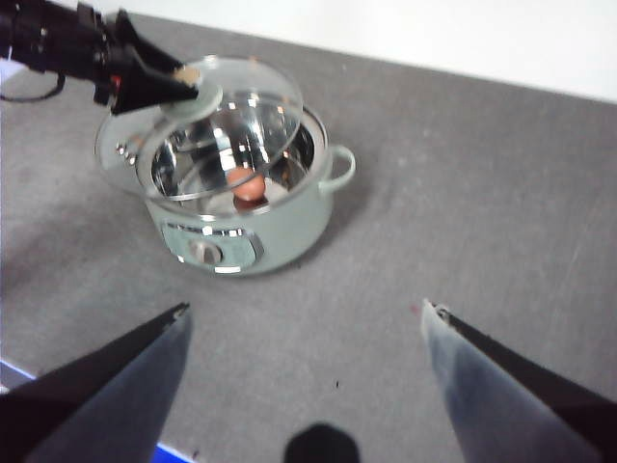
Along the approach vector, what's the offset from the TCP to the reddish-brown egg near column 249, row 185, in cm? 40.9 cm.
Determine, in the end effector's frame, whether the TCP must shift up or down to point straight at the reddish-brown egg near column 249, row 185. Down.
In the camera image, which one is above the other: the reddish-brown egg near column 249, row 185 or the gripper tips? The reddish-brown egg near column 249, row 185.
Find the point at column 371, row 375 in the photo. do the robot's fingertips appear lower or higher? Higher.
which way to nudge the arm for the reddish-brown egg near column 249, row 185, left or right Left.
